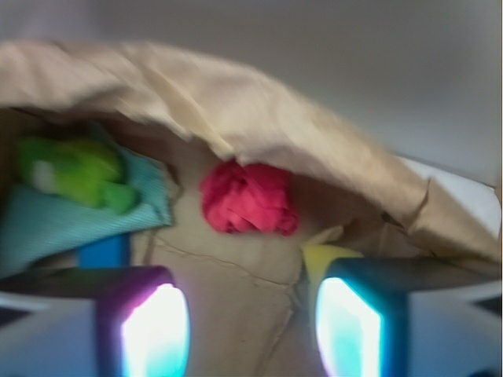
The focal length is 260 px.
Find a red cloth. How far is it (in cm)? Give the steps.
Pixel: (245, 198)
Opposite edges: (203, 195), (288, 199)
Size in the image = √((288 − 203)² + (199 − 195)²) = 85 px
Actual size ≈ 5.1 cm
Distance from the camera = focal length × actual size / size in the image = 260 × 5.1 / 85 = 15.6 cm
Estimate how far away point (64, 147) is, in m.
0.15
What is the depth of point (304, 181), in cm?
17.8
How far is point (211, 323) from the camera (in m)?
0.18
